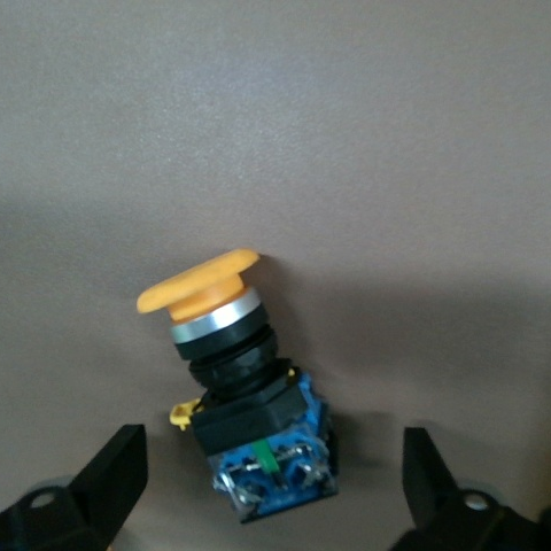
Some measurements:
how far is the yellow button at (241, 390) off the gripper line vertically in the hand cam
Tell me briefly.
Approximately 3.1 centimetres up.
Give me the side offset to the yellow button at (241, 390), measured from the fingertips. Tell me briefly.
About 0.9 centimetres left.
